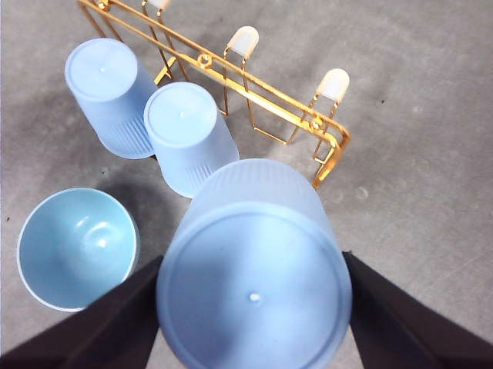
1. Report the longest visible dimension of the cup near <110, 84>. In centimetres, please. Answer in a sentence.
Judging from the image, the cup near <110, 84> is about 11.7 cm long.
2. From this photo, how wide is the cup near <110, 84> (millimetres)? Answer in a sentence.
In reality, the cup near <110, 84> is 67 mm wide.
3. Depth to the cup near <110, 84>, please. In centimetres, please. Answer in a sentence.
In camera coordinates, the cup near <110, 84> has a depth of 27.6 cm.
